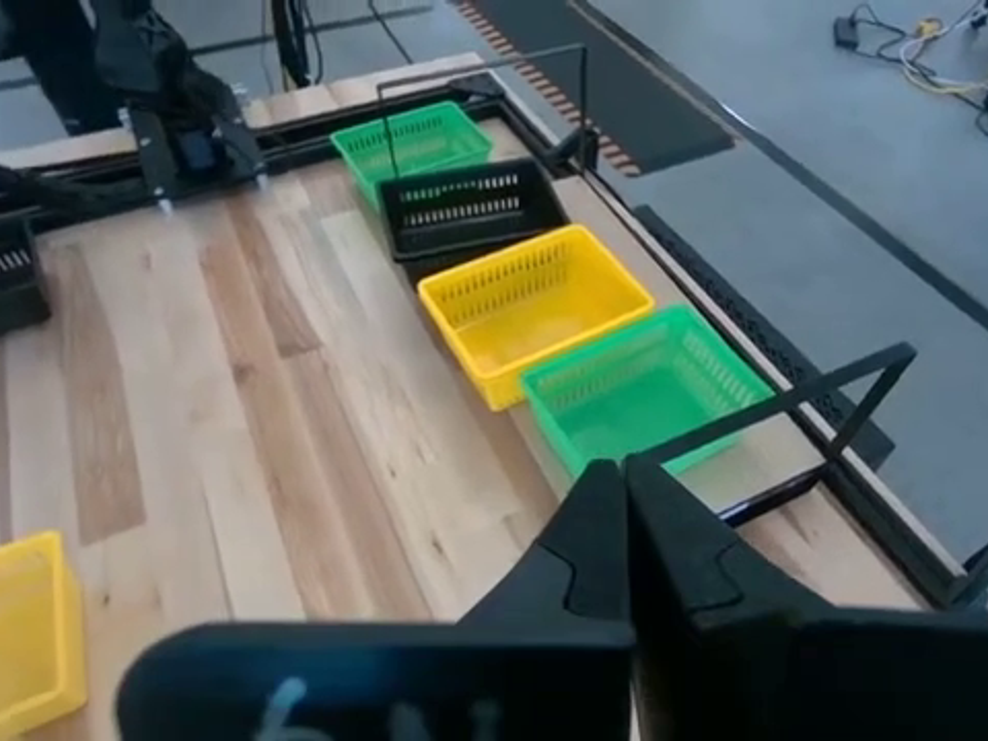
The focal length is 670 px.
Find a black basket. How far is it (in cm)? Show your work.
Pixel: (462, 213)
Endpoints: (388, 236), (544, 176)
Size in pixels = sqrt((544 - 388)**2 + (236 - 176)**2) = 167 px
Actual size ~ 16.2 cm
Depth = focal length * actual size / size in pixels = 670 * 16.2 / 167 = 65.0 cm
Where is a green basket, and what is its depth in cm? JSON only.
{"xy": [657, 379], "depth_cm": 55.5}
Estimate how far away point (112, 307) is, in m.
0.647
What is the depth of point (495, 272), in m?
0.555
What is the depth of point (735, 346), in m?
0.620
